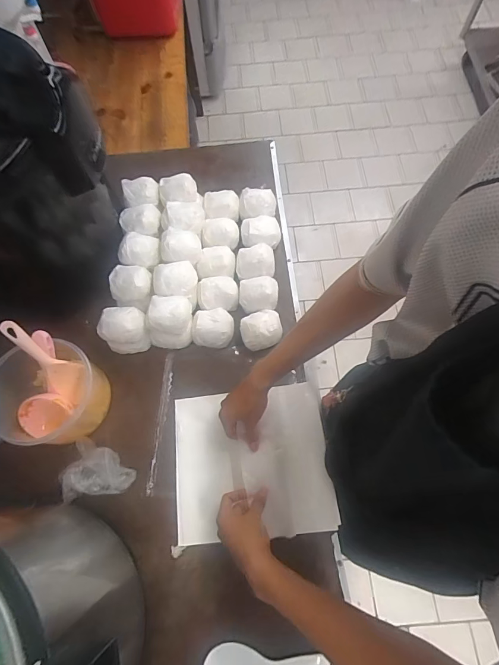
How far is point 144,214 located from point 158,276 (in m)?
0.149

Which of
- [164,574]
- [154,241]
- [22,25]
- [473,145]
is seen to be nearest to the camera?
[473,145]

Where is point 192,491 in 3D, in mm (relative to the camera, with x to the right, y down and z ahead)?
(-101, 284, 643)

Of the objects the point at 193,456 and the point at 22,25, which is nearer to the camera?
the point at 193,456

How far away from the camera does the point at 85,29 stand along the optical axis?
1.158 m

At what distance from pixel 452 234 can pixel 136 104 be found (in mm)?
1144

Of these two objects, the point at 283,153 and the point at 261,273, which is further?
the point at 283,153

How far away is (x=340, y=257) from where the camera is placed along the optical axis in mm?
1769

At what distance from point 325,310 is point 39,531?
50.6 cm

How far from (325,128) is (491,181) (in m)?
2.095

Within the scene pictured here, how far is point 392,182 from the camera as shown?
188.7cm

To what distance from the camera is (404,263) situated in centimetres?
39.3

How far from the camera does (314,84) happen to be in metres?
2.176

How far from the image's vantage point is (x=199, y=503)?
25.06 inches

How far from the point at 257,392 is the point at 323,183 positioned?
5.394 ft

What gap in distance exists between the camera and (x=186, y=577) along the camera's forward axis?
1.969ft

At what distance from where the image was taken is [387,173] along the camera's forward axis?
1901 mm

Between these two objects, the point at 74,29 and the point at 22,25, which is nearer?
the point at 22,25

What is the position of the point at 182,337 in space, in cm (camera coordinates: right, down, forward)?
(-13.3, 1.0, 71.5)

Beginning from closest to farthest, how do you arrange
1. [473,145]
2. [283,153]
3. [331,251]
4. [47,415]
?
[473,145], [47,415], [331,251], [283,153]

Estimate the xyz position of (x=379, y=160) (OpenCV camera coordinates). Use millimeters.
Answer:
(697, -924, 1934)

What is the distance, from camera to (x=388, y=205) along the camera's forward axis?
1.846 m

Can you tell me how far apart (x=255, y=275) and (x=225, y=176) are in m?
0.306
